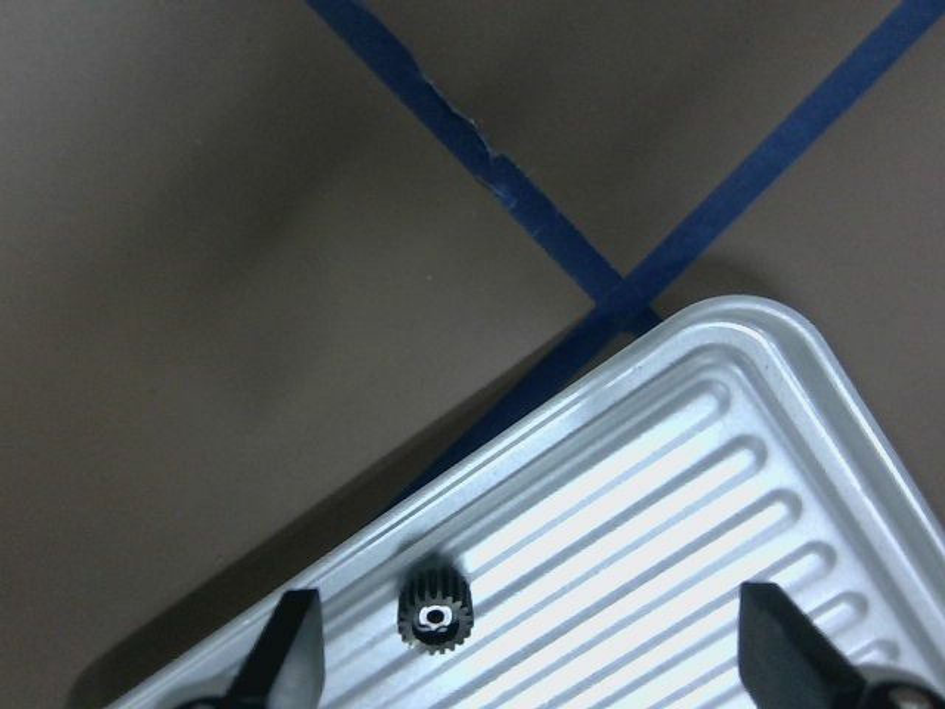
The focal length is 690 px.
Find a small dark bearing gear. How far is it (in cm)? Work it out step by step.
Location: (434, 612)
Edge pixels: (429, 565), (438, 652)
Apparent size = sqrt((438 - 429)**2 + (652 - 565)**2) = 87 px
True size ~ 2.4 cm
Distance from the camera = focal length * true size / apparent size = 690 * 2.4 / 87 = 19.0 cm
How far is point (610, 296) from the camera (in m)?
0.188
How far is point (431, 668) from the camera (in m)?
0.210
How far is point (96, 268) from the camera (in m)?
0.186
